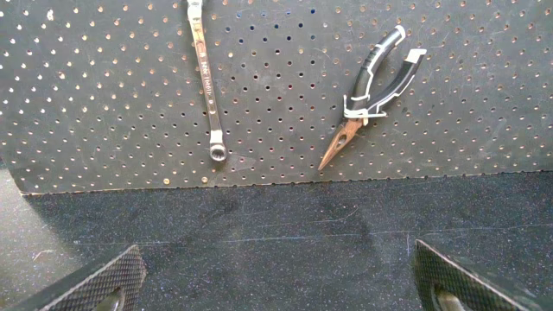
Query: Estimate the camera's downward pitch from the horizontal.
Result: Around 30°
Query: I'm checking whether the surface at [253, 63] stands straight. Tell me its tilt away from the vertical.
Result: Around 4°
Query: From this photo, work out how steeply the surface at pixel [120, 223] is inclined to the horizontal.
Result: Around 0°
